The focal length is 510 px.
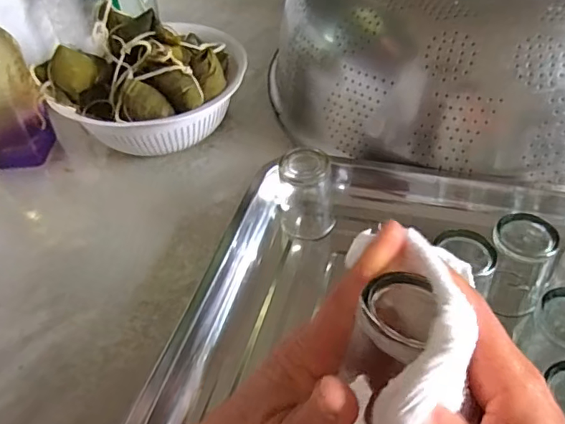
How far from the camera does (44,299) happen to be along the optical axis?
1.529 feet

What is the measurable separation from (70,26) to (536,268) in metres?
0.648

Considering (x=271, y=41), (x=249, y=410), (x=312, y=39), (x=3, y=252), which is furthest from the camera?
(x=271, y=41)

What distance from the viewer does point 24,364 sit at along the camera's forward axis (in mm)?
421

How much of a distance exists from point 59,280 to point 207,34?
0.328 m

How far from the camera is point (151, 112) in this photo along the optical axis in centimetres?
51.1

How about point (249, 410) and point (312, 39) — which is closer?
point (249, 410)

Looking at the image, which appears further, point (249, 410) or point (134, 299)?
point (134, 299)

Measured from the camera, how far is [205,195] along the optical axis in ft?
1.812

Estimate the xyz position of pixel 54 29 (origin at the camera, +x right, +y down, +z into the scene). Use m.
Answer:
(-0.300, -0.242, 0.679)

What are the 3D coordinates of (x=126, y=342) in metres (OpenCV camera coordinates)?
(-0.129, 0.107, 0.432)

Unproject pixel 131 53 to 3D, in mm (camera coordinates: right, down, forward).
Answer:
(-155, -165, 528)

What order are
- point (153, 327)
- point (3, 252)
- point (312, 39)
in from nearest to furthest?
point (153, 327)
point (3, 252)
point (312, 39)

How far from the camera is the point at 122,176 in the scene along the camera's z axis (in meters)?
0.598

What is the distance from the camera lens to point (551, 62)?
428 millimetres

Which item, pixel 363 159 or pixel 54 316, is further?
pixel 363 159

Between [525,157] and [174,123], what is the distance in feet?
1.136

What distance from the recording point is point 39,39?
2.233 ft

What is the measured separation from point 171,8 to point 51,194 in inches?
15.77

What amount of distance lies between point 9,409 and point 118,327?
9.4 centimetres

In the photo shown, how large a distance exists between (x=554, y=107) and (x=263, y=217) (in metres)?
0.282

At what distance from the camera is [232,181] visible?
56.5cm

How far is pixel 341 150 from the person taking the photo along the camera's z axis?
548mm
